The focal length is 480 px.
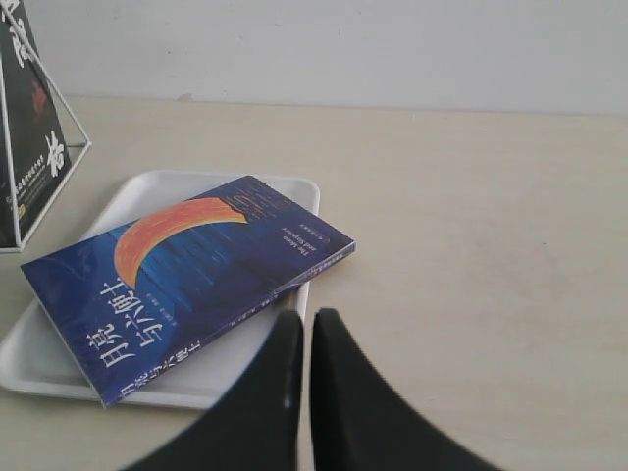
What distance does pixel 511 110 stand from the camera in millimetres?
653

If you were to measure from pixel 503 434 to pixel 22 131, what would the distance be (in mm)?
448

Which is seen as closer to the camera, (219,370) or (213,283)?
(219,370)

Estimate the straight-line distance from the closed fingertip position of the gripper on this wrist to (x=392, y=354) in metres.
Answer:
0.23

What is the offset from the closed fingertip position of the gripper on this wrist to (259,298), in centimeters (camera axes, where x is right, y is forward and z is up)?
(-3.8, 22.8, -2.8)

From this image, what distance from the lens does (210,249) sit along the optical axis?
39.2cm

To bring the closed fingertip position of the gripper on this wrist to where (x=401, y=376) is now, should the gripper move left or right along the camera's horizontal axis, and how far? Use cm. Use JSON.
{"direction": "right", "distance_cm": 5.9}

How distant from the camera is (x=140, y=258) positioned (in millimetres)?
384

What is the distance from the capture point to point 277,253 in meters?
0.39

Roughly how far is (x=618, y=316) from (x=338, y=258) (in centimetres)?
21.3

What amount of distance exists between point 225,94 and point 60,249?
0.33 meters

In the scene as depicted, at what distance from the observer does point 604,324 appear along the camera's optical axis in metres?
0.36

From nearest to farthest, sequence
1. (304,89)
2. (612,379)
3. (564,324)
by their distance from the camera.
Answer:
(612,379) < (564,324) < (304,89)

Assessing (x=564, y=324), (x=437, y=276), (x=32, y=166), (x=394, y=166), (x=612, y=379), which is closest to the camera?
(x=612, y=379)

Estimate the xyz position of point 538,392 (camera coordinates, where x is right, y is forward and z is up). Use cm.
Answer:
(14.4, 31.2, -11.3)

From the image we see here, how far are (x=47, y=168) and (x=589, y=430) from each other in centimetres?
50.3

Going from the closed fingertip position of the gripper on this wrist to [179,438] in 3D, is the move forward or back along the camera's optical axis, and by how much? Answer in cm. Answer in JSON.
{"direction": "back", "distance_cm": 5.4}

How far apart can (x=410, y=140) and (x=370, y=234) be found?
0.645 ft

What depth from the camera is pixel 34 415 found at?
0.30 m

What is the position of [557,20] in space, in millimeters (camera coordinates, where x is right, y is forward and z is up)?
(290, 578, 231)

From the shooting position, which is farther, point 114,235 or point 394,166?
point 394,166

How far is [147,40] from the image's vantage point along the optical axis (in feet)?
2.06

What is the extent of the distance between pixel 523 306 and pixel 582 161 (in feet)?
0.87

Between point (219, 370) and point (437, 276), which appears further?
point (437, 276)

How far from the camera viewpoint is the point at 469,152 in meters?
0.57

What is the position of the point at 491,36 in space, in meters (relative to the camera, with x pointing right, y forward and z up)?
(0.218, 0.597, 0.218)

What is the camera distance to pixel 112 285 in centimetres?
36.0
